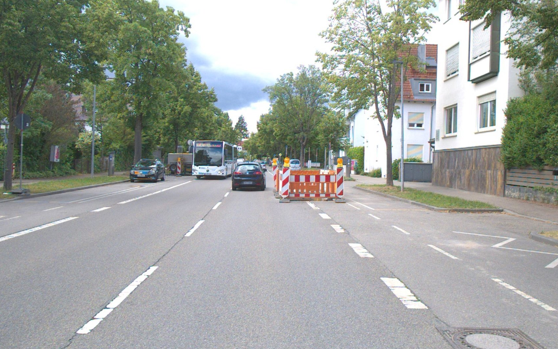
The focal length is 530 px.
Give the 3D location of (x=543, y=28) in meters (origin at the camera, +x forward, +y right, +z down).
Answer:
(11.09, 5.59, -2.94)

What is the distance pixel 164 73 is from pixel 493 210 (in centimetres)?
3615

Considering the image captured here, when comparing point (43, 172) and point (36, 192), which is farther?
point (43, 172)

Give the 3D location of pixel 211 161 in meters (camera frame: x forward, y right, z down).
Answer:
(42.45, -5.39, -0.98)

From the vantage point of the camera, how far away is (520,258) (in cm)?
873

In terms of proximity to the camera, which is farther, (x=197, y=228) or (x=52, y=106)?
(x=52, y=106)

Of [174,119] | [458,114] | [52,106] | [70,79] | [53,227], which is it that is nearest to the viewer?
[53,227]

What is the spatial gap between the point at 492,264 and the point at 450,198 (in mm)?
13088

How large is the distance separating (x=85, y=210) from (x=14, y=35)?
6.80m

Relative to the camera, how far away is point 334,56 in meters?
28.4

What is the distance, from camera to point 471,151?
2555 cm

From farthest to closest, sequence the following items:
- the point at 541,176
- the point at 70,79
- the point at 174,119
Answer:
the point at 174,119 → the point at 70,79 → the point at 541,176

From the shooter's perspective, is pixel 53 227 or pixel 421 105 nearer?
pixel 53 227

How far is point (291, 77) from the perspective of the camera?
7889 cm

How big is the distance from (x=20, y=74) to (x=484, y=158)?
19991 millimetres

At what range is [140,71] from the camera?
143 feet

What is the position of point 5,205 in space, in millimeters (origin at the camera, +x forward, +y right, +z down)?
(17758, -8985, 977)

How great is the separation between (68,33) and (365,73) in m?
15.2

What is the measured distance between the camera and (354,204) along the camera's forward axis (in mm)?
19800

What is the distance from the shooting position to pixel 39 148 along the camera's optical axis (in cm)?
3293

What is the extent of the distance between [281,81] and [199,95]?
21204 mm

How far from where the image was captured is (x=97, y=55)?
19679 millimetres

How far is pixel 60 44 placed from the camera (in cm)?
1966
